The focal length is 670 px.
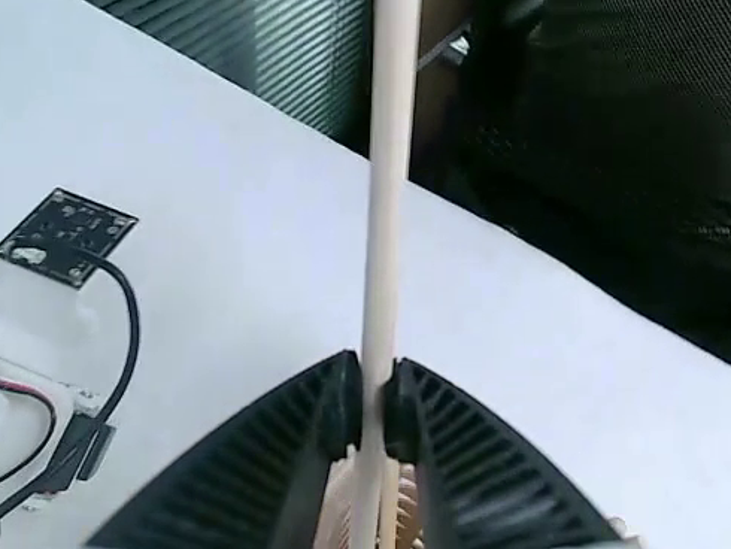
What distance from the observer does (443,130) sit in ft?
2.68

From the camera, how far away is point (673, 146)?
0.62 meters

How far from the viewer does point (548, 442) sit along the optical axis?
38.9 centimetres

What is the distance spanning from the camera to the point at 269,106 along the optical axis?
1.773ft

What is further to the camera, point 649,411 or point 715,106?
point 715,106

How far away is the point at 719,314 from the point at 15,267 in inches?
28.39

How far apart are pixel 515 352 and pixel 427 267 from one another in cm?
8.3

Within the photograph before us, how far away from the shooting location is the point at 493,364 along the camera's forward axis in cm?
41.8

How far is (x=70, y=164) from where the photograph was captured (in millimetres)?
483

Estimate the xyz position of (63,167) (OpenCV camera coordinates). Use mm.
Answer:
(-209, -74, 480)

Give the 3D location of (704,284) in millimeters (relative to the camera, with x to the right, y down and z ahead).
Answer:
(373, 11, 723)

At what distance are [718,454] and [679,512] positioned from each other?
0.05 metres

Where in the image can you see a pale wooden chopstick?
(394, 129)

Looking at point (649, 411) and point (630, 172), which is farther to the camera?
point (630, 172)

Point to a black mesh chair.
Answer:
(655, 129)

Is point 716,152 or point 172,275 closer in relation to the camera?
point 172,275

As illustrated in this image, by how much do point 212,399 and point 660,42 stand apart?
45.3 centimetres

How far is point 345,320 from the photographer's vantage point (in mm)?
428

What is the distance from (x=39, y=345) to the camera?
10.63 inches

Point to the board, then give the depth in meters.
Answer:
(63, 237), 0.268 meters
